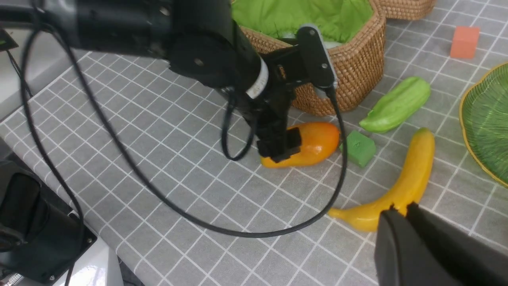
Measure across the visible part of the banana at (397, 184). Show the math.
Actual size ≈ 15.2 cm
Opposite edges: (351, 226), (434, 151)
Size in the image = √((434 − 351)² + (226 − 151)²) = 112 px
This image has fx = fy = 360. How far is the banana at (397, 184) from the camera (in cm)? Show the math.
Depth = focal length × actual size / size in the image = 360 × 15.2 / 112 = 48.9 cm
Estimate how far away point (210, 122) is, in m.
0.659
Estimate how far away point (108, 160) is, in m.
0.668
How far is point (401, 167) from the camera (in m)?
0.514
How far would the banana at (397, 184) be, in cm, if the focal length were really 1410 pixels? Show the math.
Depth = focal length × actual size / size in the image = 1410 × 15.2 / 112 = 191.4 cm
